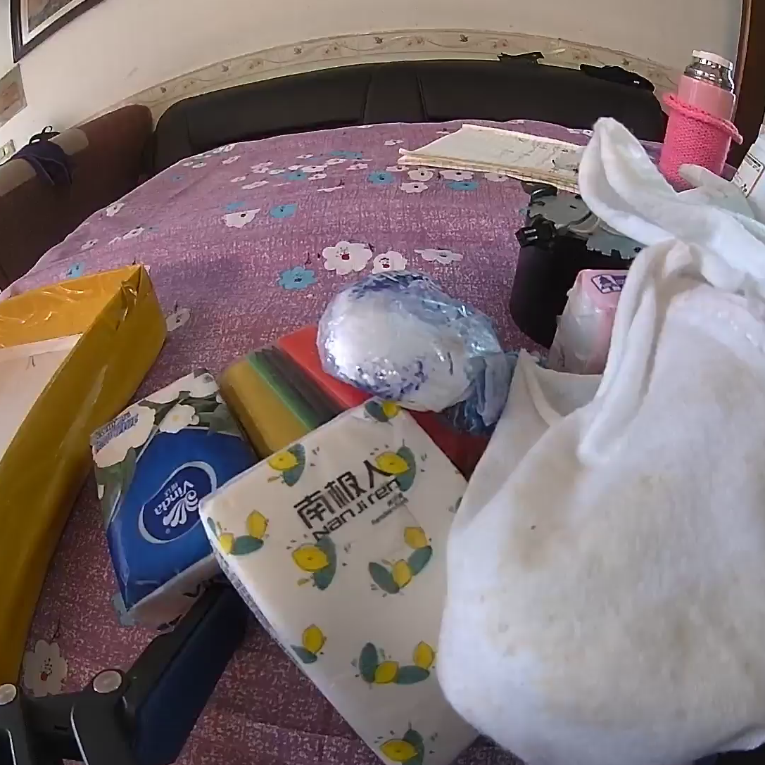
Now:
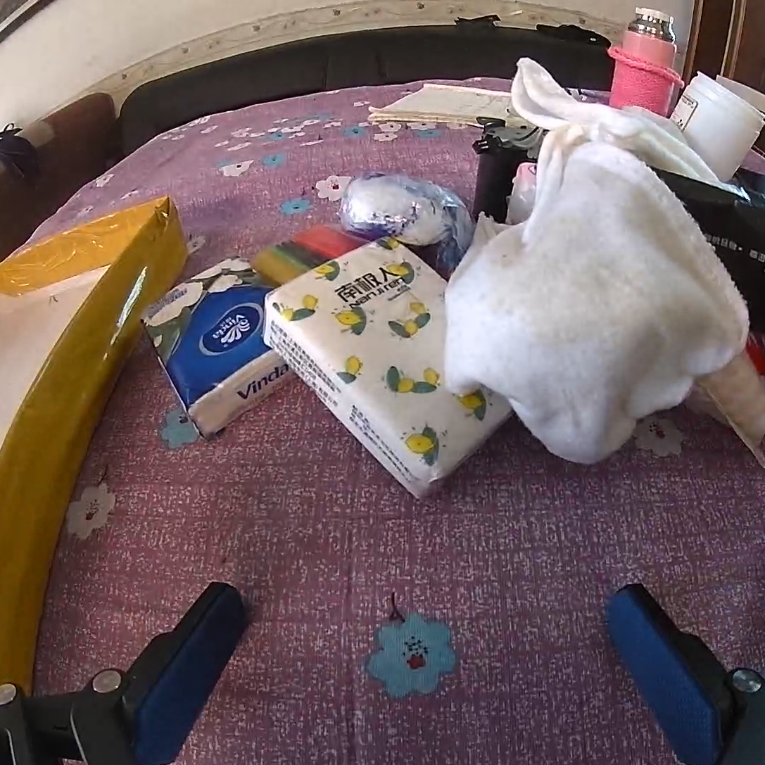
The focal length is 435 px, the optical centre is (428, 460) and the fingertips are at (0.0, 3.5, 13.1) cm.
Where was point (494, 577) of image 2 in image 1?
out of view
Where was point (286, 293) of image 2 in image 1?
[227, 503]
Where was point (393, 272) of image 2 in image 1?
[383, 469]
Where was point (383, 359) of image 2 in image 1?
[357, 632]
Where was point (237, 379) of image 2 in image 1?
[182, 581]
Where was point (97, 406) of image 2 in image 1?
[49, 538]
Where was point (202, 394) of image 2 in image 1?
[140, 596]
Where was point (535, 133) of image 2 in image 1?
[597, 216]
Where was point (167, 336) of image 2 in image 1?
[109, 488]
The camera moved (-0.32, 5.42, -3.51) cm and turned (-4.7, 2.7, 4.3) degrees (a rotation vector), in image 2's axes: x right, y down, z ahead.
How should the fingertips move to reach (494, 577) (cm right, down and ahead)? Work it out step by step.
Same point in image 1: out of view, so can't triangulate
Depth ≈ 11.5 cm
Right of the camera = (x - centre x) × depth / focal length = (494 - 428) × 11.5 / 435 = 1.7 cm
Down from the camera = (y - centre y) × depth / focal length = (577 - 460) × 11.5 / 435 = 3.1 cm
Offset = (right, down, depth) - fingertips = (1.7, 3.1, 11.5) - (0.0, 3.5, 13.1) = (1.7, -0.4, -1.6) cm
Between the fingers? yes
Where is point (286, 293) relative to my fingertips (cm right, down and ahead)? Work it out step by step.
Same point in image 1: (227, 503)
Lens distortion: too large to triangulate
Depth ≈ 11.5 cm
Right of the camera ≈ -4.1 cm
Down from the camera ≈ -4.9 cm
Offset = (right, down, depth) - fingertips = (-4.1, -4.9, 11.5) - (0.0, 3.5, 13.1) = (-4.1, -8.4, -1.6) cm
Between the fingers? no
